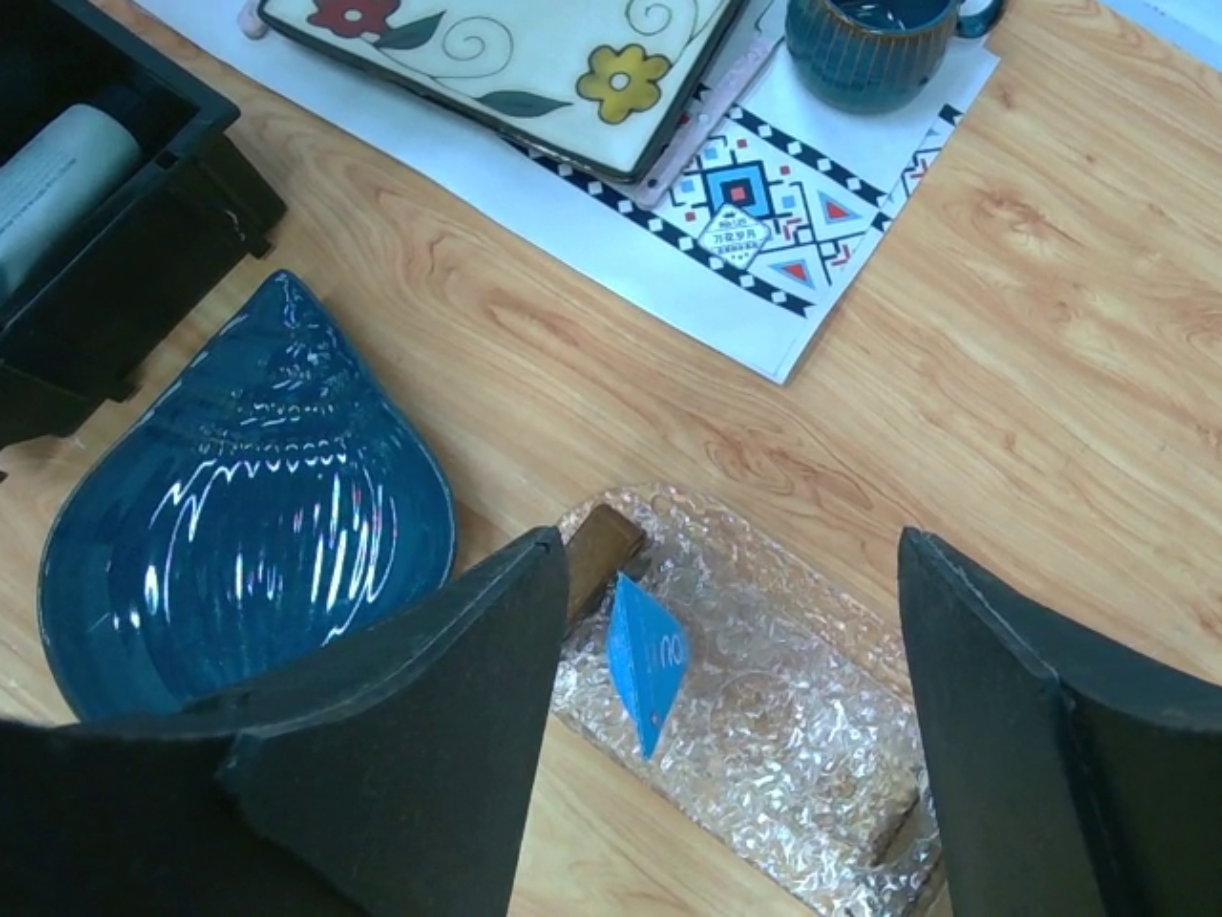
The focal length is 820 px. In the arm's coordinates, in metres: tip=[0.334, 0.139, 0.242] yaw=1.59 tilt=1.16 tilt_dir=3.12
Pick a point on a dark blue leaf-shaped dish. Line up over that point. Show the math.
Dark blue leaf-shaped dish: pixel (256, 526)
Spot straight below the gripper: (680, 636)
Error right in the picture ≈ -0.179 m
Error up in the picture ≈ 0.044 m
Picture right, in the arm's axes = (cos(yaw), sin(yaw)) = (cos(1.59), sin(1.59)) = (-0.019, 1.000)
Picture up, in the arm's axes = (-sin(yaw), cos(yaw)) = (-1.000, -0.019)
Move = error right × picture right + error up × picture up = -0.179 × (-0.019, 1.000) + 0.044 × (-1.000, -0.019) = (-0.041, -0.180) m
Target = tip + move = (0.334, 0.139) + (-0.041, -0.180) = (0.293, -0.041) m
Distance to move = √((-0.041)² + (-0.180)²) = 0.185 m
Lined up before moving (within 0.02 m)? 0.185 ≥ 0.02, so no
